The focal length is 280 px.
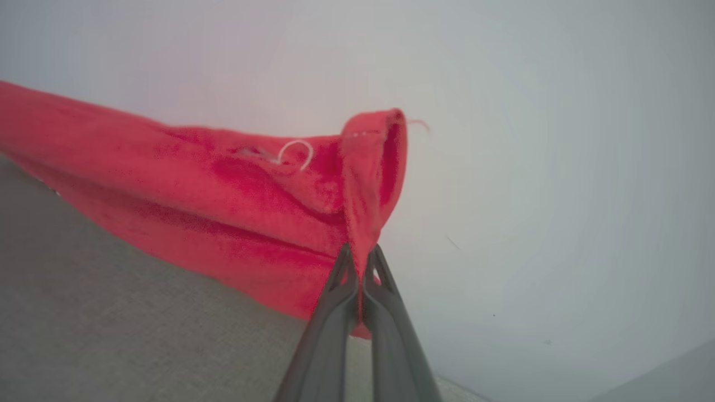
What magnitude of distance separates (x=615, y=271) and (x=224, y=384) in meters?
0.31

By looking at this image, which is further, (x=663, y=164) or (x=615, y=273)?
(x=615, y=273)

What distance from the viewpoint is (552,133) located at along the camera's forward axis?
0.20m

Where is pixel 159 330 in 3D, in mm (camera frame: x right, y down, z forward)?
(-97, 53, 133)

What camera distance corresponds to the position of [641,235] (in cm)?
20.7

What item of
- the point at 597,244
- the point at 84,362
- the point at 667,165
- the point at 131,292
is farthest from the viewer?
the point at 597,244

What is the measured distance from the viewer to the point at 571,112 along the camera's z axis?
0.19 metres

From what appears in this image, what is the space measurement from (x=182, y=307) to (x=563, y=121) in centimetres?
27.3

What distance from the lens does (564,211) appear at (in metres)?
0.22

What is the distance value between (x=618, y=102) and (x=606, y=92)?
0.035 ft

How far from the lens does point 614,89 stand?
179 millimetres

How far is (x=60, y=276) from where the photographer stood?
0.456ft

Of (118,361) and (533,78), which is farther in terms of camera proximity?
(533,78)

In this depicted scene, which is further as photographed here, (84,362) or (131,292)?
(131,292)

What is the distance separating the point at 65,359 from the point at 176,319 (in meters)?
0.04

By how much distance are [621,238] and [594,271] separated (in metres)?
0.04

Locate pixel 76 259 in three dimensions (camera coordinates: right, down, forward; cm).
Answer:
(-15.9, 2.1, 15.0)

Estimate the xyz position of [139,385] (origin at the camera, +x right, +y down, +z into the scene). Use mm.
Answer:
(-92, 69, 112)

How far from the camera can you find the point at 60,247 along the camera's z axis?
15.3cm

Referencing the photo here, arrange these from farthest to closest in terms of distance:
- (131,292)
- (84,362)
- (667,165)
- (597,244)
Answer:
(597,244) → (667,165) → (131,292) → (84,362)

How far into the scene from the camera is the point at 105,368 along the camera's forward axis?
0.11m

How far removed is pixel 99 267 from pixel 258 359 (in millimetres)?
107

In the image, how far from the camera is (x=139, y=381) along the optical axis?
0.11 metres
